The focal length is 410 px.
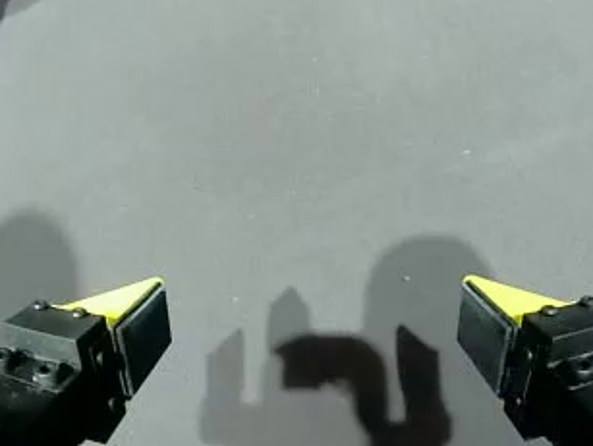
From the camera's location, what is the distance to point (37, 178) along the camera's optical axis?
0.938ft

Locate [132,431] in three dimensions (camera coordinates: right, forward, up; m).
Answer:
(-0.103, 0.223, -0.138)

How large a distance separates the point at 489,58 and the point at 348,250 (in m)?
0.170

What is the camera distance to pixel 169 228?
10.11 inches

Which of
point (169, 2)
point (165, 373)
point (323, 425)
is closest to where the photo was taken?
point (323, 425)

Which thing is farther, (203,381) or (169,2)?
(169,2)

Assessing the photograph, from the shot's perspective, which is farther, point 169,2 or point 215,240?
point 169,2

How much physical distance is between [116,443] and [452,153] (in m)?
0.286

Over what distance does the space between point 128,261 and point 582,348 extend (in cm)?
25.1

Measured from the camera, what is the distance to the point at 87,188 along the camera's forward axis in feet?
0.904

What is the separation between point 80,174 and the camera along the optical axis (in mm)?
280

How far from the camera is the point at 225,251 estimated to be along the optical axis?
247 mm

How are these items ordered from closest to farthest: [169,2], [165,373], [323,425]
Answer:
1. [323,425]
2. [165,373]
3. [169,2]

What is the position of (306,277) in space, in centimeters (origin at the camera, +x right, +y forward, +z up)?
(0.5, 23.5, -3.1)

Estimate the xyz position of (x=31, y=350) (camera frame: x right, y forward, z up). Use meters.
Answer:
(-0.055, 0.070, -0.030)

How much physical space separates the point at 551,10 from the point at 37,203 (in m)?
0.446

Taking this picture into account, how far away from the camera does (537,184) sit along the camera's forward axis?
22.4cm

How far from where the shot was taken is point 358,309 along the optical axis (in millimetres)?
225

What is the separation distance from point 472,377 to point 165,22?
0.352 meters

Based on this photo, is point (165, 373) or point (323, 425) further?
point (165, 373)

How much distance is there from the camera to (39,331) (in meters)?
0.070

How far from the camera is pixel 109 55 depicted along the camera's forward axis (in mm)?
310

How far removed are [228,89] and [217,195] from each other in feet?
0.264
